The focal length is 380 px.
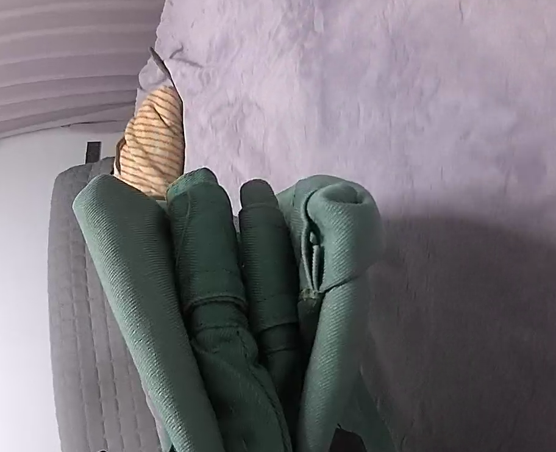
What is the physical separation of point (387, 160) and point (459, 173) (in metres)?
0.054

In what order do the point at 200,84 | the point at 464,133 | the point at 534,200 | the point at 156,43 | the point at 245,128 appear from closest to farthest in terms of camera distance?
the point at 534,200, the point at 464,133, the point at 245,128, the point at 200,84, the point at 156,43

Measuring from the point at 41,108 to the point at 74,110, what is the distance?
0.658 ft

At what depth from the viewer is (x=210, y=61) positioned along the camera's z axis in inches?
22.91

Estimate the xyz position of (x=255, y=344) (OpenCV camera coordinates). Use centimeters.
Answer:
(-0.6, 2.9, 8.9)

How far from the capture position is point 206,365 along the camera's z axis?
8.2 centimetres

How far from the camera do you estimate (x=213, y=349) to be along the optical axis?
3.29 inches

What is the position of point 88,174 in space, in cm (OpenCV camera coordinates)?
(-93.1, -29.3, 168.5)

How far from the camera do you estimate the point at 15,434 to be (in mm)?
1169

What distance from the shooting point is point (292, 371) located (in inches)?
3.50

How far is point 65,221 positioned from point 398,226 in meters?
1.666

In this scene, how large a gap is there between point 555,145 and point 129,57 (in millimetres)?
1967

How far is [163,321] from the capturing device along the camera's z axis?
0.080 meters

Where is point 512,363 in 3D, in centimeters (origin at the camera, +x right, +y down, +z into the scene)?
(10.4, 5.4, 13.2)

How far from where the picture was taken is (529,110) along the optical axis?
12.6 cm

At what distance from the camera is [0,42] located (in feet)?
4.038

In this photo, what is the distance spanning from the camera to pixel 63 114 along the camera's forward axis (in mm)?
1859

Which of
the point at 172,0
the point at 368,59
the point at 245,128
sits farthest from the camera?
the point at 172,0

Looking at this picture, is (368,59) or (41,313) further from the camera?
(41,313)

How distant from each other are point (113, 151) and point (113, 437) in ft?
5.049

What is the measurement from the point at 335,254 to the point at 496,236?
0.105m

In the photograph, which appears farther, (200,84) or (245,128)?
(200,84)

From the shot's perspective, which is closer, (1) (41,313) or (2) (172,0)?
(2) (172,0)
